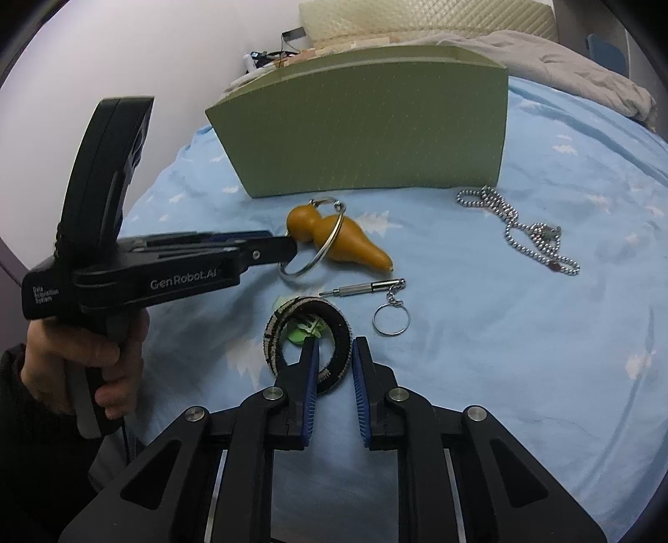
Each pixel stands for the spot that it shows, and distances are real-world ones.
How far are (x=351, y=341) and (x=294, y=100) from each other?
0.565 ft

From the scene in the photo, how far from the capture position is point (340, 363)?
11.5 cm

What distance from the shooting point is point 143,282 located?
0.269ft

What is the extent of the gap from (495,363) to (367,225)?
4.82 inches

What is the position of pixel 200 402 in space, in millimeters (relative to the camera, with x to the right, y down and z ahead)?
(-81, 76, 131)

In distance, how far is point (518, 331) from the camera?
4.20 inches

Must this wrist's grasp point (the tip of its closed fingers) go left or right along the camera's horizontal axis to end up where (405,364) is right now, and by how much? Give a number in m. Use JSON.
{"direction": "right", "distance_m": 0.034}

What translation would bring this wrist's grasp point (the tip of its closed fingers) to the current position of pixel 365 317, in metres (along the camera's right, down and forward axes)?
(0.017, -0.016, 0.007)

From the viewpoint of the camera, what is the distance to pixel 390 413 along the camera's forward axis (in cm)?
7.2

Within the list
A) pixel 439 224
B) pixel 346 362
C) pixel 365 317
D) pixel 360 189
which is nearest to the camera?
pixel 346 362

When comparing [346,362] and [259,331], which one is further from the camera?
[259,331]

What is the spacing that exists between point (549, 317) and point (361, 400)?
114 mm

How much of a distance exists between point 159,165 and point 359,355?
1.261 metres

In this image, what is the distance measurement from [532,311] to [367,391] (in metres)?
0.106

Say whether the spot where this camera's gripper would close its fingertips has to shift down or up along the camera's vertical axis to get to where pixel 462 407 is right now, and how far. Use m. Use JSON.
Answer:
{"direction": "down", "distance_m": 0.021}

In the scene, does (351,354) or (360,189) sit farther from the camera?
(360,189)

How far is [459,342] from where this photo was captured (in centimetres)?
11.3

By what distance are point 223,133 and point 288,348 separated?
189 mm

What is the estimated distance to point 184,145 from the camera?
3.312 ft

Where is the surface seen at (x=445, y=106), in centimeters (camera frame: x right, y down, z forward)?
(7.8, -11.8, 13.4)

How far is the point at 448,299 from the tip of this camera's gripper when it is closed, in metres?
0.067

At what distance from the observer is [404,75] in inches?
4.92

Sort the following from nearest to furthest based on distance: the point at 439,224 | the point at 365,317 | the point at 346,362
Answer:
the point at 346,362 → the point at 365,317 → the point at 439,224

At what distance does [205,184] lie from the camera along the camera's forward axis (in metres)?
0.332

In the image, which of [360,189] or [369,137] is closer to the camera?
[369,137]

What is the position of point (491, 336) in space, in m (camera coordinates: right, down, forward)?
(0.081, 0.029, 0.110)

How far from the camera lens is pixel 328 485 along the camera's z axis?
91 mm
